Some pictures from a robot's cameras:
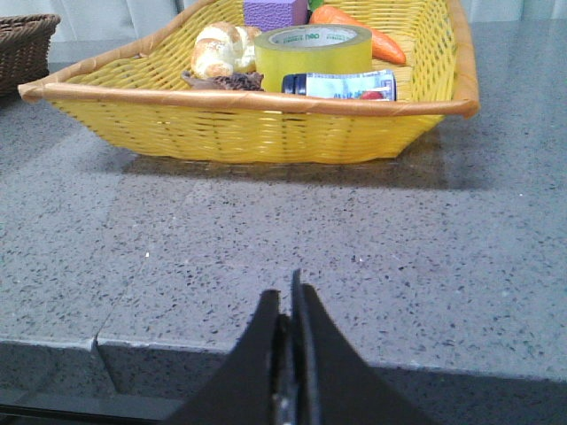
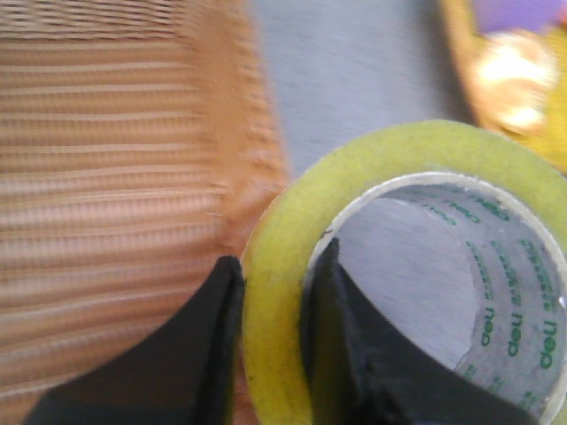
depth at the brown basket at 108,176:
12.0 in
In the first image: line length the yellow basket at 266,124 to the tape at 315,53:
5.0 in
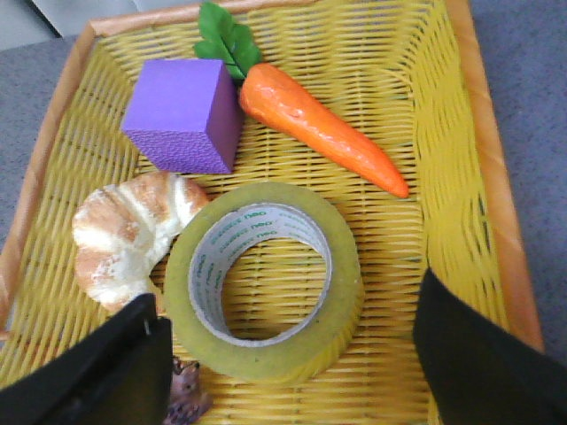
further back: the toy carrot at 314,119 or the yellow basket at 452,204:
the toy carrot
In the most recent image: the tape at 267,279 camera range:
11.7 in
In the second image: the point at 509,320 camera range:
5.8 in
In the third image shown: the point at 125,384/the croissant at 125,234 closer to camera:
the point at 125,384
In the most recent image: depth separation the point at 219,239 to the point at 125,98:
3.1 in
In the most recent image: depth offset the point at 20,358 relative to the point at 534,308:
2.6 in
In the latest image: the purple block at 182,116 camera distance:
11.2 in
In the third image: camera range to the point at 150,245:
11.5 in
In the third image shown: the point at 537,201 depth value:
11.4 in
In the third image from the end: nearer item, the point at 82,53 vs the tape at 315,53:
the tape at 315,53
